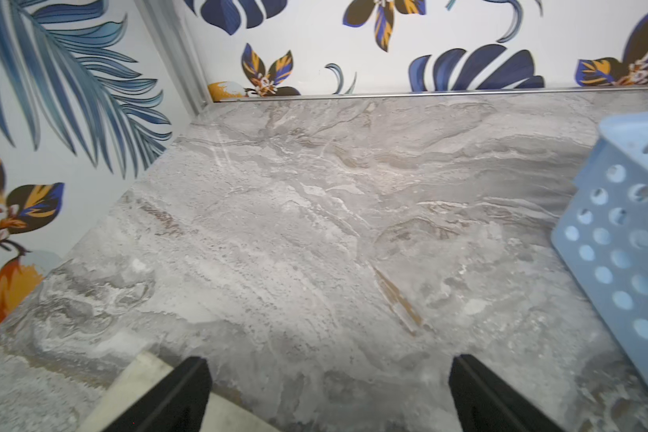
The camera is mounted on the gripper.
| end effector lateral offset to the basket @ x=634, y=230 | right 15.4 cm |
| the basket forward offset from the fingertips along the tool axis | 5.5 cm |
| vertical aim offset for the basket, gripper frame | up 2.4 cm |
